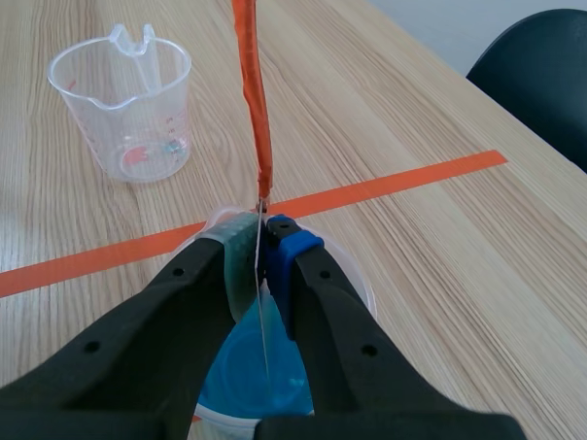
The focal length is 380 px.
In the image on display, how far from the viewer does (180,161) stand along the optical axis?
1.026 feet

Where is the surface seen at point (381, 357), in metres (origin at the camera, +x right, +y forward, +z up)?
(0.015, 0.064, -0.024)

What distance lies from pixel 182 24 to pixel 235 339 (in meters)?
0.45

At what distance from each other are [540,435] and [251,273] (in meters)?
0.20

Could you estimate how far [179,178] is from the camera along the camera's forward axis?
0.32m

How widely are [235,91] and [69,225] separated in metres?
0.22

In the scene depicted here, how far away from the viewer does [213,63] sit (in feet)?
1.45

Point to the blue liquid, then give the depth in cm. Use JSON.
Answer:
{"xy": [245, 364], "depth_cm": 21.7}

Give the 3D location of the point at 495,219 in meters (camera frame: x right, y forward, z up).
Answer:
(0.167, 0.311, 0.001)

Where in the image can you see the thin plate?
(263, 330)

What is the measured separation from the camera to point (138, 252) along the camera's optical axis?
0.27 metres

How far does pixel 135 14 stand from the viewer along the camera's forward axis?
51.4cm

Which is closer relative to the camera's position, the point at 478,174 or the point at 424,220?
the point at 424,220

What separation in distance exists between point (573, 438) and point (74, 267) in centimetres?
32.3

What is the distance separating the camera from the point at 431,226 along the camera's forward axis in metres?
0.30

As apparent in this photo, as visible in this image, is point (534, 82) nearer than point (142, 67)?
No

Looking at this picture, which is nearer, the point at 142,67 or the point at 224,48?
the point at 142,67

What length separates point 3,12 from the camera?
49.0cm

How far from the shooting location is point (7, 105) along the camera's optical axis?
368mm
